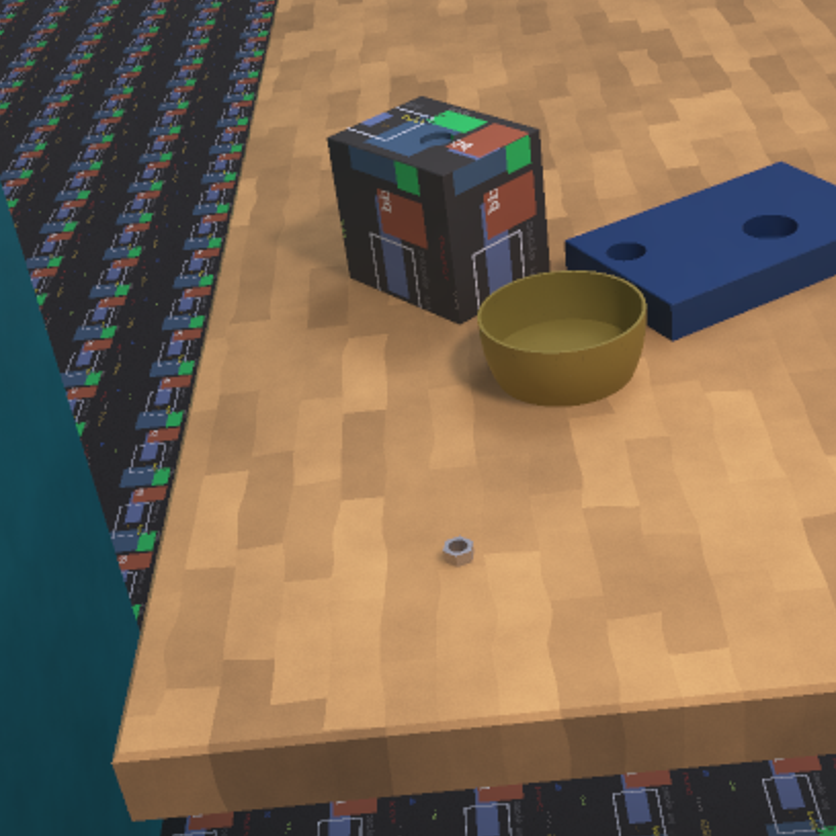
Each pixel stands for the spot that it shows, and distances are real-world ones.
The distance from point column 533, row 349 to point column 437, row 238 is 66 millimeters.
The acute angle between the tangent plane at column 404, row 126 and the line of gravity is 90°.
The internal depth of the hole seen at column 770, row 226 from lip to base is 10 millimeters.
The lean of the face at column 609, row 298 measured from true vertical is 6°.
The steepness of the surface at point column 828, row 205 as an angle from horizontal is 0°.
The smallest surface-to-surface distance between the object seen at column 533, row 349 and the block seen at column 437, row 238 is 29 millimeters.
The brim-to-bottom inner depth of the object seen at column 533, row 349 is 21 millimeters.
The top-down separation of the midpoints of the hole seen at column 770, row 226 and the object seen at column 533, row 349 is 121 millimeters.
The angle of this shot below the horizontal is 32°.
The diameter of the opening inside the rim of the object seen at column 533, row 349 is 64 millimeters.
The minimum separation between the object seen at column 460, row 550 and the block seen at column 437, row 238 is 157 millimeters.
